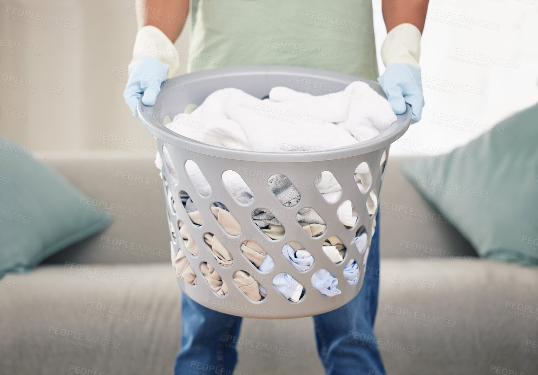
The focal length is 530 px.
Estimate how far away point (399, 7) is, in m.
1.118
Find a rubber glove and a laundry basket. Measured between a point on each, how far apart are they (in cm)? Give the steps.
Rubber glove: at (402, 69), depth ≈ 98.6 cm
Laundry basket: at (264, 196), depth ≈ 73.0 cm
Gap in the image plane ≈ 34.4 cm
Depth gap = 98.6 − 73.0 = 25.6 cm
Distance = √(gap in the image plane² + depth gap²) = √(34.4² + 25.6²) = 42.9 cm
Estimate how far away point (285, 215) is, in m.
0.744
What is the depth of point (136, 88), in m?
0.951
